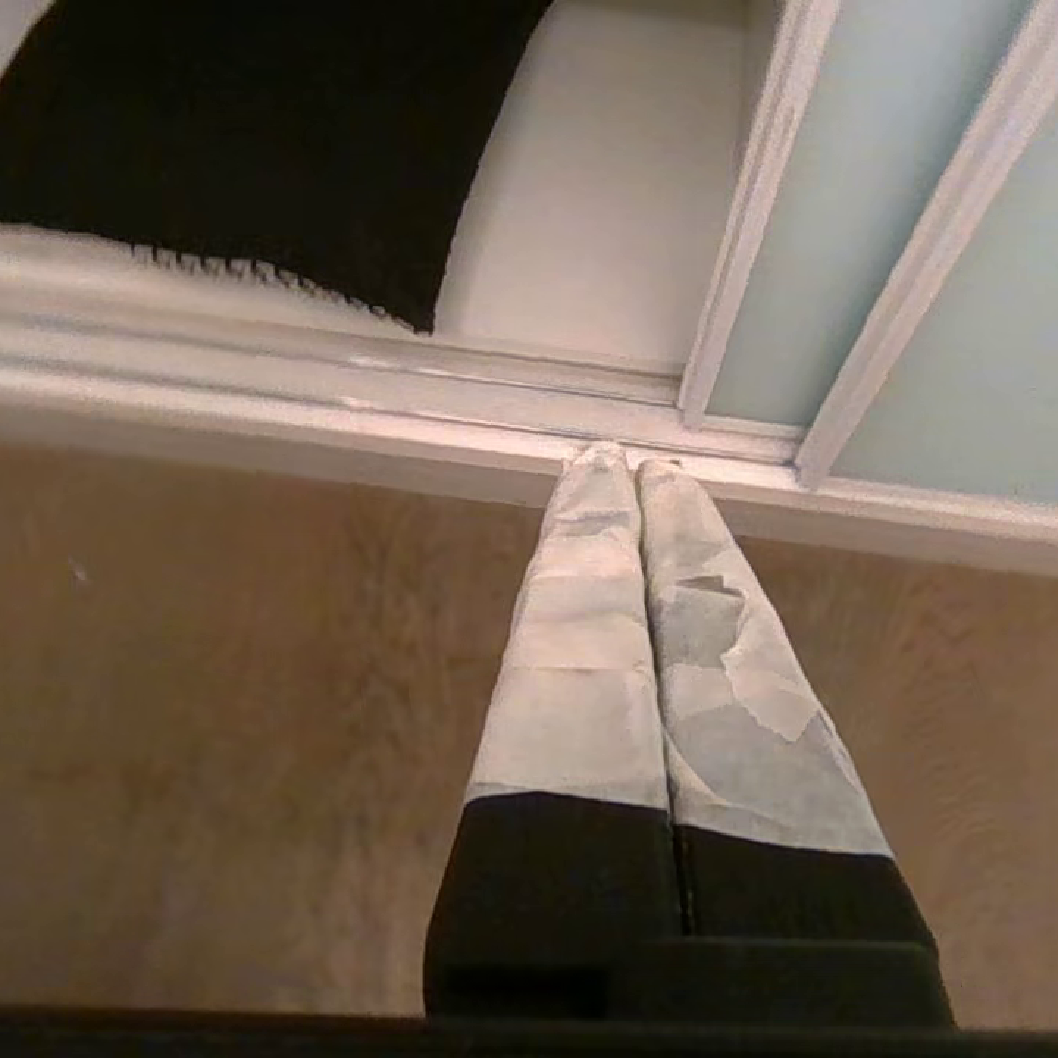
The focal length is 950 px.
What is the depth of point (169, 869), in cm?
65.4
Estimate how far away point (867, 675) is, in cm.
74.3
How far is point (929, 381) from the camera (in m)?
0.605
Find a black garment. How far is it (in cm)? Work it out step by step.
Location: (234, 134)
Opposite edges: (9, 66), (476, 164)
Apparent span = sqrt((476 - 9)^2 + (164 - 66)^2) = 477 px
True span ≈ 39.9 cm
Depth = focal length * true span / apparent span = 950 * 39.9 / 477 = 79.5 cm
